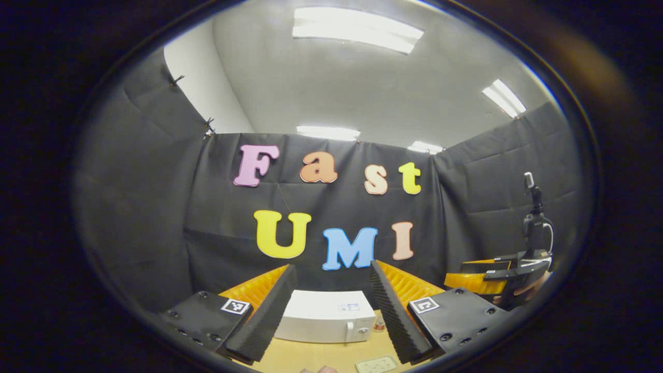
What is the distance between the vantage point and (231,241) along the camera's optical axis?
833 millimetres

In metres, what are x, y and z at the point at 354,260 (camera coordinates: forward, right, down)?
(0.987, 0.147, 0.539)

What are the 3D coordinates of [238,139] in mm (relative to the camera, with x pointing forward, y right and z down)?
(1121, -760, -456)

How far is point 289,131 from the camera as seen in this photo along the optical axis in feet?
10.822

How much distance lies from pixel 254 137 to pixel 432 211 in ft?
5.276

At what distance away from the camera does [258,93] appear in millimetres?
2168

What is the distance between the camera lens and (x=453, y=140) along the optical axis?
8.922 ft

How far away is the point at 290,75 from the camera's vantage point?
71.92 inches

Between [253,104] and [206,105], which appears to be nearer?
[206,105]

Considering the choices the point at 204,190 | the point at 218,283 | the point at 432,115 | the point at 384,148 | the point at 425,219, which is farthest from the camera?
the point at 432,115

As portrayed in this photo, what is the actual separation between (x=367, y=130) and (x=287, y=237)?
9.377 feet

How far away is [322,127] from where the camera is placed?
311.3 cm

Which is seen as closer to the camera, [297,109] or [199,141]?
[199,141]

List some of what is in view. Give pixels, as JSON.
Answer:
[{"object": "white microwave oven", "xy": [325, 322]}]

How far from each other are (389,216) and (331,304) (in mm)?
776

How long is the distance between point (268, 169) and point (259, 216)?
0.378 meters

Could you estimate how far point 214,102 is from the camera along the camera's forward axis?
63.65 inches

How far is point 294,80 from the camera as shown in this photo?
1932 millimetres
